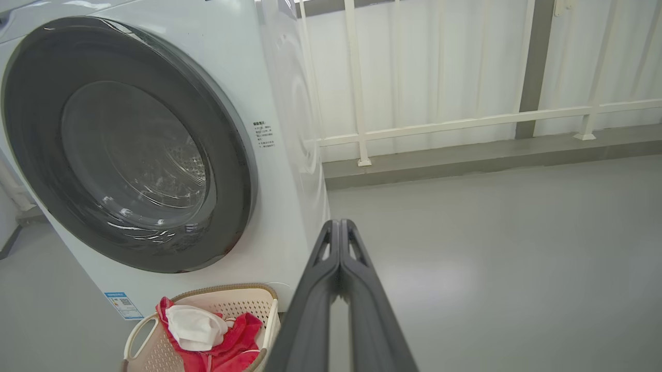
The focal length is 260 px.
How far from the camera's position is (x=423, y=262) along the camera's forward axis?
74.0 cm

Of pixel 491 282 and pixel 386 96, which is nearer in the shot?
pixel 491 282

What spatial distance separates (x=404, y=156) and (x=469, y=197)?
44.6 centimetres

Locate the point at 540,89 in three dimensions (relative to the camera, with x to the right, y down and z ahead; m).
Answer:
(1.015, -0.452, 1.173)

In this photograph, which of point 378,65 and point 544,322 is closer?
point 544,322

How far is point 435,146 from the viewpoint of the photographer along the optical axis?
1.402 m

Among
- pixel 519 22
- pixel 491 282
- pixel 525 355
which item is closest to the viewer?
pixel 525 355

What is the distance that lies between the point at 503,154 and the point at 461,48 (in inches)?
21.43

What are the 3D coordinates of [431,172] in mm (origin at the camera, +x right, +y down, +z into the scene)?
(511, -55, 1257)

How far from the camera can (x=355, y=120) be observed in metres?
1.283

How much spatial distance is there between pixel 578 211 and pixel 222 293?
1123 mm

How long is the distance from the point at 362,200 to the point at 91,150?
3.040 feet

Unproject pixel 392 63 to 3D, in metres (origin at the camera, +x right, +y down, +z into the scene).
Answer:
(0.304, -0.574, 1.196)

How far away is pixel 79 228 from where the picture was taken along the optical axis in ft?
1.678

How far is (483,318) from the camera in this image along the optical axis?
1.798 feet

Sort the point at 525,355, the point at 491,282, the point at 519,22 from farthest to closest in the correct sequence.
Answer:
1. the point at 519,22
2. the point at 491,282
3. the point at 525,355

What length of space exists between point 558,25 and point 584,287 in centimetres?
112.0

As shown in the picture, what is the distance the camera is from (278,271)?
567mm

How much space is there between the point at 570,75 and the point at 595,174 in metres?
0.475

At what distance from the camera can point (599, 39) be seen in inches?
40.29

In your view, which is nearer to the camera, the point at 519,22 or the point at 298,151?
the point at 298,151

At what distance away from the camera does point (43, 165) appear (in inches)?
18.30

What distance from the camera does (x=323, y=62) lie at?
117.8cm
